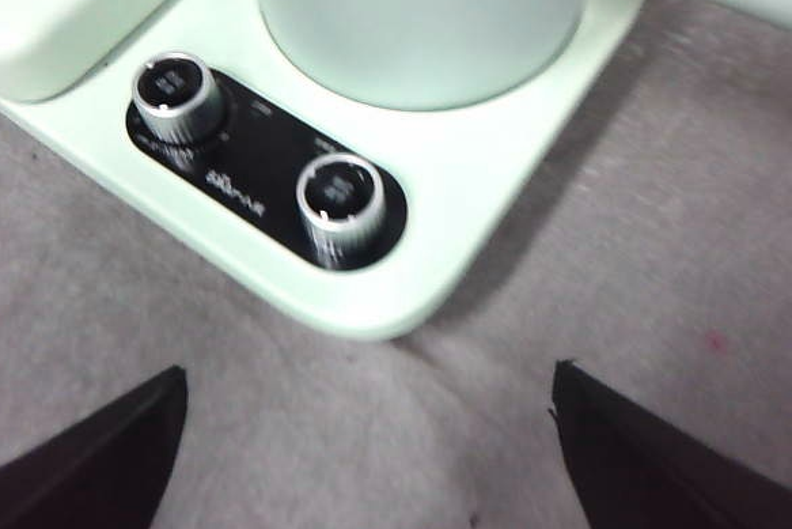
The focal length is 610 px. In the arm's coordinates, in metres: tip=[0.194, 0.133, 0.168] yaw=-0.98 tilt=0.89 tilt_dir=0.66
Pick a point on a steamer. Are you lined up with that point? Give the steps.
Steamer: pixel (412, 23)
Where the gripper would land if lowered vertically: (398, 486)
Offset right in the picture ≈ 0.012 m
Offset up in the picture ≈ 0.140 m
Picture right, in the arm's axes = (cos(yaw), sin(yaw)) = (cos(-0.98), sin(-0.98)) = (0.557, -0.830)
Picture up, in the arm's axes = (-sin(yaw), cos(yaw)) = (0.830, 0.557)
Move = offset right × picture right + offset up × picture up = 0.012 × (0.557, -0.830) + 0.140 × (0.830, 0.557) = (0.123, 0.068) m
Goal = tip + move = (0.194, 0.133) + (0.123, 0.068) = (0.317, 0.201) m
Length of the move = √(0.123² + 0.068²) = 0.141 m
Lined up (within 0.02 m)? 0.141 ≥ 0.02, so no
